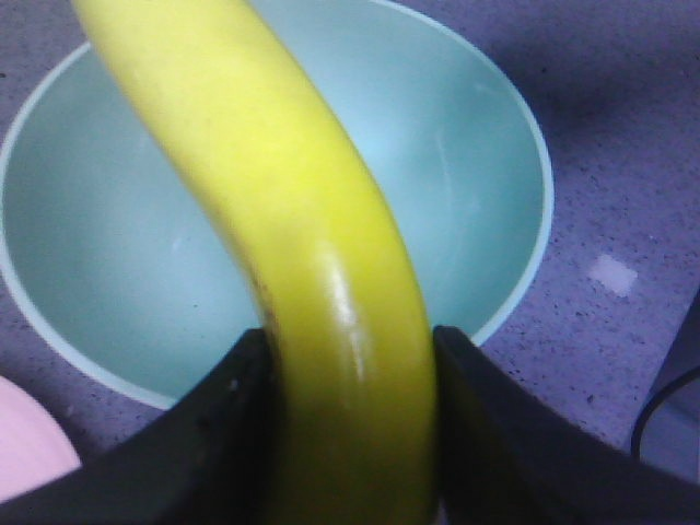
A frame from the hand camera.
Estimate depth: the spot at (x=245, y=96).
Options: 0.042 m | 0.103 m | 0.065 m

0.103 m

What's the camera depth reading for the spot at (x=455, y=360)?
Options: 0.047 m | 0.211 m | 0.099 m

0.099 m

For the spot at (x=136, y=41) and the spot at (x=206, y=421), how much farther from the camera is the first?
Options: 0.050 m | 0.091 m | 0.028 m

0.028 m

